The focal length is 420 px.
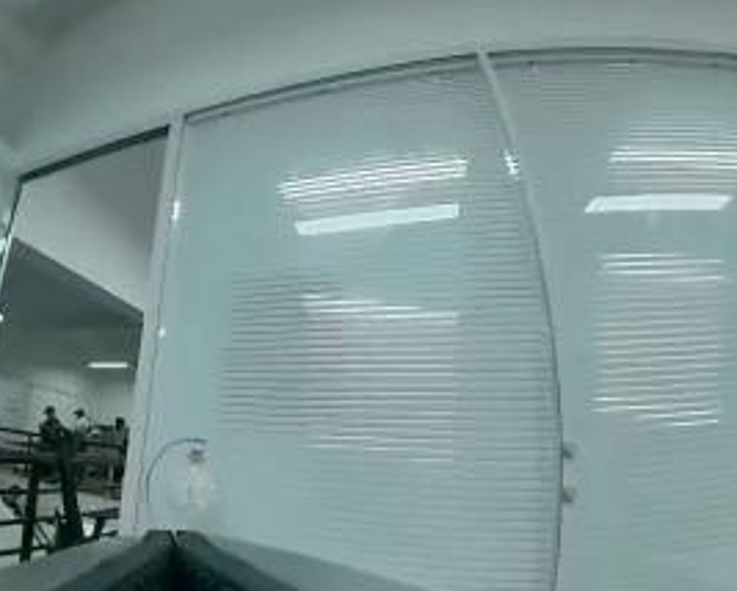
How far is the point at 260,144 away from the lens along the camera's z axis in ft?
4.426

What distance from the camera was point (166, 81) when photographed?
5.031 feet

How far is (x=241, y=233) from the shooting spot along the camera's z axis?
1237 millimetres

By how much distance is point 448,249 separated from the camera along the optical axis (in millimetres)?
1151

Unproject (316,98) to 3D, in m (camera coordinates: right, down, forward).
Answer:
(-0.139, -0.665, 1.389)

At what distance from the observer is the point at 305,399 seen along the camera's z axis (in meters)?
1.048

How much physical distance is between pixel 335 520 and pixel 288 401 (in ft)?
1.023

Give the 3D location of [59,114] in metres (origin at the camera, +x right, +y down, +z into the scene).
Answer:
(-1.417, -0.960, 1.589)

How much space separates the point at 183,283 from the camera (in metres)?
1.202

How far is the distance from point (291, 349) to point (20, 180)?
1.641m

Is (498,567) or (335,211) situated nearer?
(498,567)

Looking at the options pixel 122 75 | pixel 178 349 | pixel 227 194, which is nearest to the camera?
pixel 178 349

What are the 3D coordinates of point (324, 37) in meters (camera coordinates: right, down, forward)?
(-0.097, -0.960, 1.493)

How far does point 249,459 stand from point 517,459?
631 mm

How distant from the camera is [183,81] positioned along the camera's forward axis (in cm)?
151.7

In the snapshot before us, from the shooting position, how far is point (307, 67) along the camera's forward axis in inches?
57.00

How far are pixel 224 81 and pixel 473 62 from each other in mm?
882

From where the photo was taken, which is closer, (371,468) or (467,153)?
(371,468)

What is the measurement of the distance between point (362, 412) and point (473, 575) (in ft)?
1.461

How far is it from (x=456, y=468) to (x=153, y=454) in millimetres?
794

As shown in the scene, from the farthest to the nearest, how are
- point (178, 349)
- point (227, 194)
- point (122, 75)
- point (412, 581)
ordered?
point (122, 75), point (227, 194), point (178, 349), point (412, 581)

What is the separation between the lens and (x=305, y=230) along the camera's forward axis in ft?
3.986

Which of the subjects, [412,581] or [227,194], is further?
[227,194]
